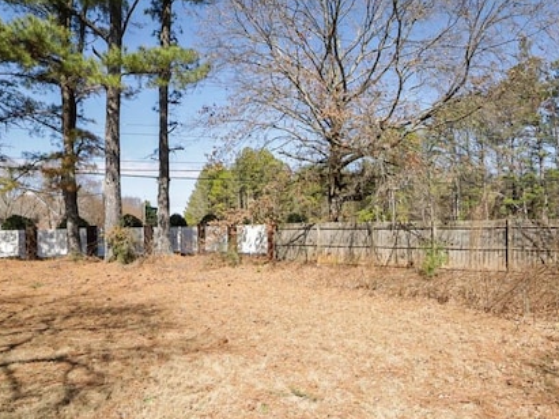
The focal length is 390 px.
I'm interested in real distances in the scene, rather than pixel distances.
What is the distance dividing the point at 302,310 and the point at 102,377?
11.4ft

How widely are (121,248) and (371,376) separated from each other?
10153 millimetres

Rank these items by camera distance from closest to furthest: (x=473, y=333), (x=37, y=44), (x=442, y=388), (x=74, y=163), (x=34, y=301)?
1. (x=442, y=388)
2. (x=473, y=333)
3. (x=34, y=301)
4. (x=37, y=44)
5. (x=74, y=163)

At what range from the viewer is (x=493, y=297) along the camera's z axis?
250 inches

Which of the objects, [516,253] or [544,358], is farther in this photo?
[516,253]

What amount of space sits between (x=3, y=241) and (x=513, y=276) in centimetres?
1866

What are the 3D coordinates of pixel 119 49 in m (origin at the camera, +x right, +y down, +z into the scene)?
(-4.10, -4.12, 10.93)

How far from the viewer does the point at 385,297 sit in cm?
736

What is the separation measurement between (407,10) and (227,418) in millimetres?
11116

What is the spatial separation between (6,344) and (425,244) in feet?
28.8

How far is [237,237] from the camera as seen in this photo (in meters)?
12.4

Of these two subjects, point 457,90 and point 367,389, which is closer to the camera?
point 367,389

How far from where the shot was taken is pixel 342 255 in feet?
38.5

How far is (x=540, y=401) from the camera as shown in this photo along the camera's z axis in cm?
284

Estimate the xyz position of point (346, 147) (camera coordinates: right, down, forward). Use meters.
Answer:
(1.95, -1.74, 11.20)

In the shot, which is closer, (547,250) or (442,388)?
(442,388)

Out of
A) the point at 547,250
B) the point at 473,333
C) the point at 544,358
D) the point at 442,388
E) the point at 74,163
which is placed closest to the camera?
the point at 442,388

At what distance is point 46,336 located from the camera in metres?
4.75

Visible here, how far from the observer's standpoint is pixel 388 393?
3137 millimetres

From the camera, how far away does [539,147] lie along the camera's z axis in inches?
838

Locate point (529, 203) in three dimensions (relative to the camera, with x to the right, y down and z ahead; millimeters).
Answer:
(15578, -368, 23007)

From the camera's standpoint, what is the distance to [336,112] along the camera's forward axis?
10.6m

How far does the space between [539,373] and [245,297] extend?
16.8 ft
